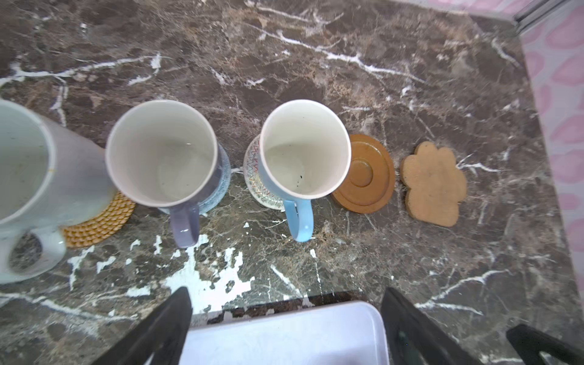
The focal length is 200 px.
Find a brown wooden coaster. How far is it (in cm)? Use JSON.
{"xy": [363, 193], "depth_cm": 29.2}
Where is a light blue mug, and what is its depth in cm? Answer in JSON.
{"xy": [297, 181], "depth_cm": 27.9}
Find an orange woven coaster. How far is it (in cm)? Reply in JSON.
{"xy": [90, 232], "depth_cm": 22.7}
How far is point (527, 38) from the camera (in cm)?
44.1
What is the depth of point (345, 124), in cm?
31.4
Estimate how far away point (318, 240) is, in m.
0.279
